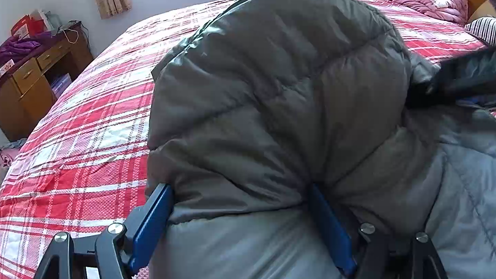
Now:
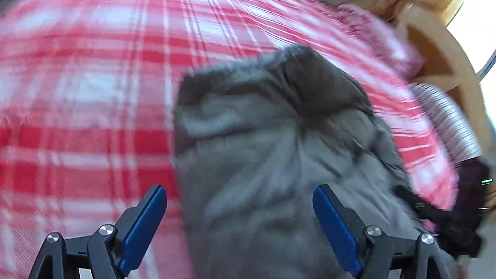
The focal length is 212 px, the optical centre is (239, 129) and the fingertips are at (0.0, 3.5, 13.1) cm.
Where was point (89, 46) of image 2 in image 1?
[114, 105]
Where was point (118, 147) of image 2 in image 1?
[127, 173]
